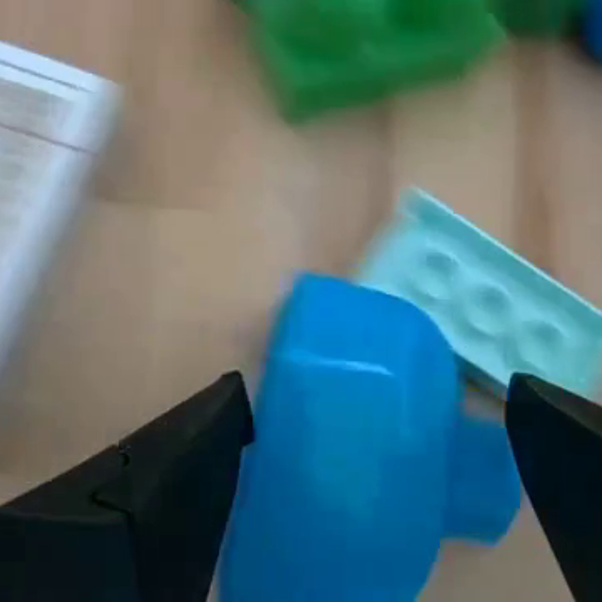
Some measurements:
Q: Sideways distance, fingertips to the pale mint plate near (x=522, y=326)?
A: 38 mm right
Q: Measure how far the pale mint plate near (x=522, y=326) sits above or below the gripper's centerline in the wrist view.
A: 4 mm up
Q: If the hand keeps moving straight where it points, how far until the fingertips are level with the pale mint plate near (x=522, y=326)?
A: About 25 mm
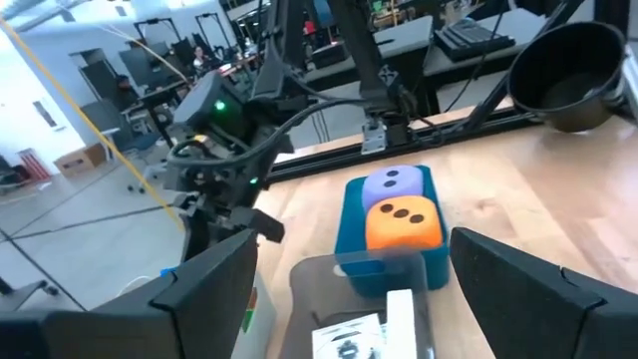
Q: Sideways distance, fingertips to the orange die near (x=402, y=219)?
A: 77 mm right
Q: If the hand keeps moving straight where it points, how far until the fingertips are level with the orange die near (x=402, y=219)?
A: About 223 mm
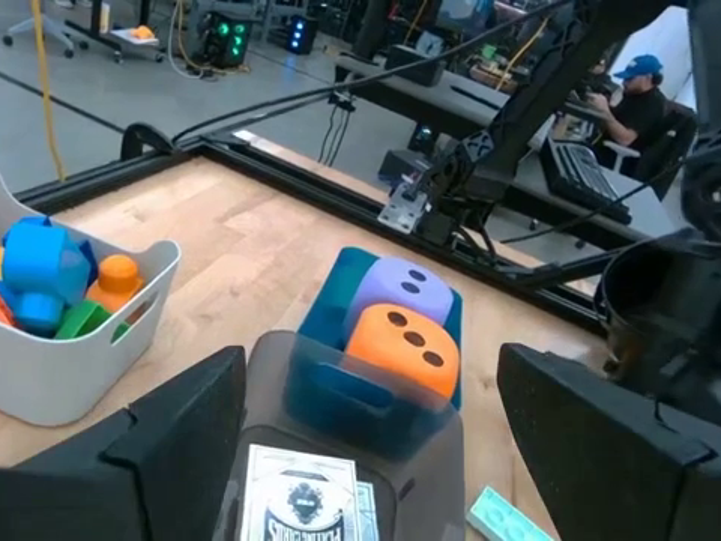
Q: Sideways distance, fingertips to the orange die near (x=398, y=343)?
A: 43 mm right
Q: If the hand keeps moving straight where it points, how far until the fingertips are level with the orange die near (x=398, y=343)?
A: About 215 mm
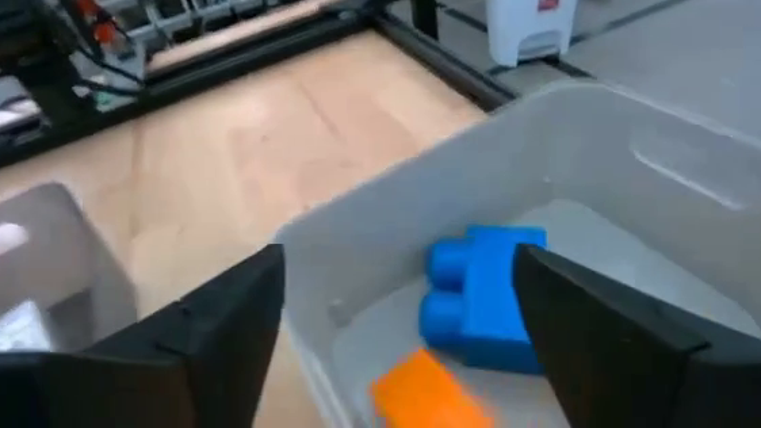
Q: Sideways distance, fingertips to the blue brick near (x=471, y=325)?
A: 40 mm right
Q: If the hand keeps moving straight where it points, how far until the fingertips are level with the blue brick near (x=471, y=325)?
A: About 61 mm
